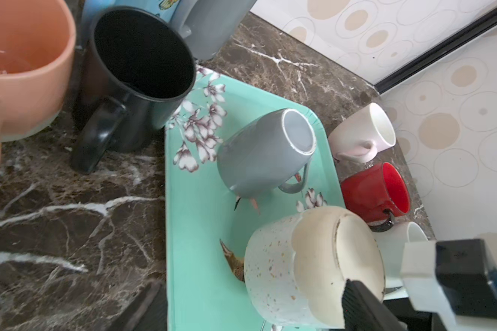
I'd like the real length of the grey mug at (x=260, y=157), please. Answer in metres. 0.12 metres
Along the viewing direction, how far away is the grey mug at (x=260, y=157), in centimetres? 26 centimetres
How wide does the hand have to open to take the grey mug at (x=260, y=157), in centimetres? 8 centimetres
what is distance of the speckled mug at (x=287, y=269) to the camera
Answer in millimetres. 197 millimetres
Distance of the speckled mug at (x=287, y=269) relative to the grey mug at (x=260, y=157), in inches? 4 inches
